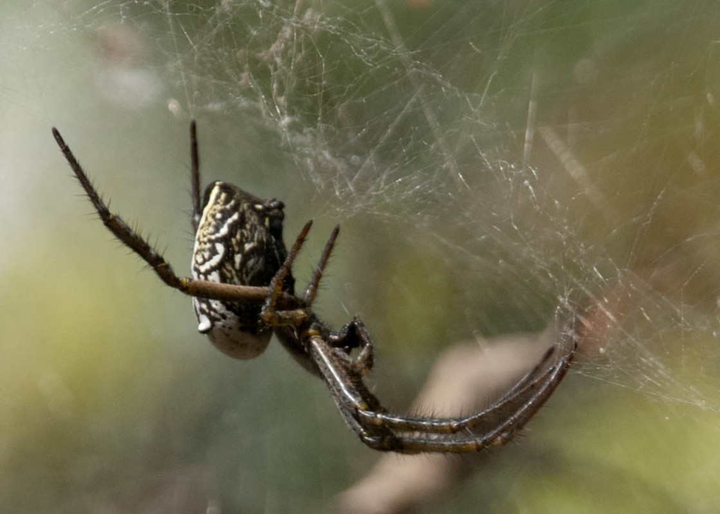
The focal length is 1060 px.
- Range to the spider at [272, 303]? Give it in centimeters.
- 7.9cm
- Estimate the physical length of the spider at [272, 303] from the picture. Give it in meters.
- 0.042m
